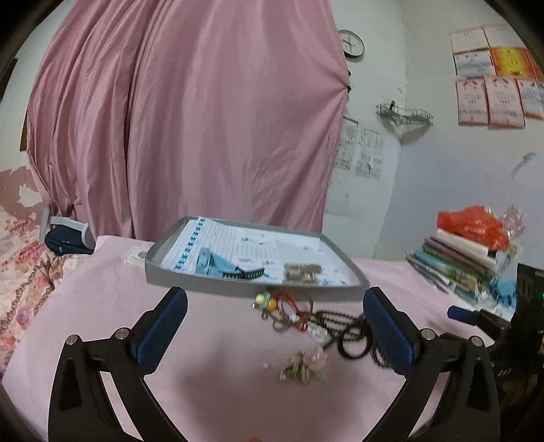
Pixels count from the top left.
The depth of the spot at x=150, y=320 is 68 mm.
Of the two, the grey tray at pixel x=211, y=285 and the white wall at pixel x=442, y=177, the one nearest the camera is the grey tray.
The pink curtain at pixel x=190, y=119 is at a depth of 757 mm.
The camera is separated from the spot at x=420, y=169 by 913 mm.
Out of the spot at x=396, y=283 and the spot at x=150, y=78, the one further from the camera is the spot at x=150, y=78.
